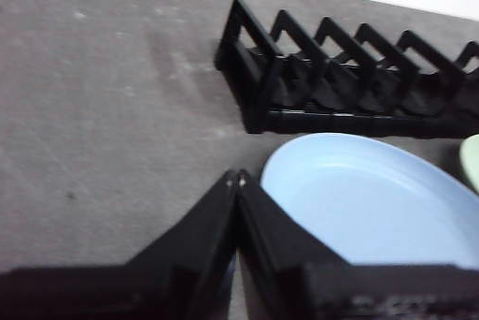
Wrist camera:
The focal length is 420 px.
[INFO] fingertip-to-blue plate located at <378, 200> distance: 23.7 cm.
